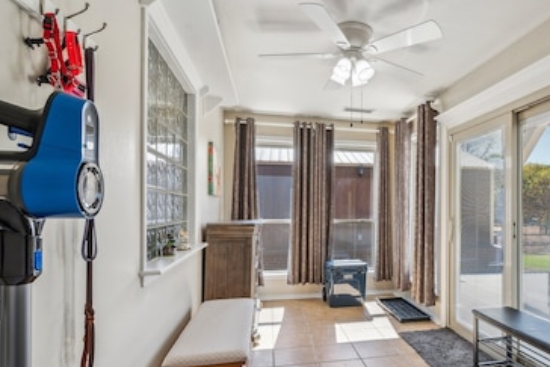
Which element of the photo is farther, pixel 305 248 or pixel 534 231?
pixel 305 248

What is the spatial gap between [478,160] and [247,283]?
8.16 feet

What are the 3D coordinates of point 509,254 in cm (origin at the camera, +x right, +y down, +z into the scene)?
(186, 56, 252)

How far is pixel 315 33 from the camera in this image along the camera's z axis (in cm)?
278

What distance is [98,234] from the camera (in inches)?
56.8

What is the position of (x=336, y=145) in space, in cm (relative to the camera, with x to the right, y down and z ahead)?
(94, -52, 527)

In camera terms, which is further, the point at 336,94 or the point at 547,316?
the point at 336,94

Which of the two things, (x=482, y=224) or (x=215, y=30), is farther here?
(x=482, y=224)

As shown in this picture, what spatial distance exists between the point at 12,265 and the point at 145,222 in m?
1.28

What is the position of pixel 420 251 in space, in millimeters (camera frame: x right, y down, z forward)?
(1689, 782, 3877)

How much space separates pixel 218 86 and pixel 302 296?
2941 millimetres

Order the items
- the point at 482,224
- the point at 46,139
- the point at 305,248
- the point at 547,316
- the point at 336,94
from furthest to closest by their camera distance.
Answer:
the point at 305,248
the point at 336,94
the point at 482,224
the point at 547,316
the point at 46,139

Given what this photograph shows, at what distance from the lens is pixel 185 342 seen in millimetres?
2148

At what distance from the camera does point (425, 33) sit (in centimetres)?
215

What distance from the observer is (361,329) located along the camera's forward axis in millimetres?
3572

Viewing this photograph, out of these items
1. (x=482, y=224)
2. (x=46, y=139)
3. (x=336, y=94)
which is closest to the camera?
(x=46, y=139)

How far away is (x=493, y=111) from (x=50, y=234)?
10.1 feet

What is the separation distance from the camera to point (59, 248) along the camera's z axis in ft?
3.97

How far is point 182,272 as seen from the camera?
2.77 m

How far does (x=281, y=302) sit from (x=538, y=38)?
401 centimetres

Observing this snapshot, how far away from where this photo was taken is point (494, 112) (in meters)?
2.82

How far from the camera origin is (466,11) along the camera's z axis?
7.44 ft

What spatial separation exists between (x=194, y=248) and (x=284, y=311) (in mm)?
1966
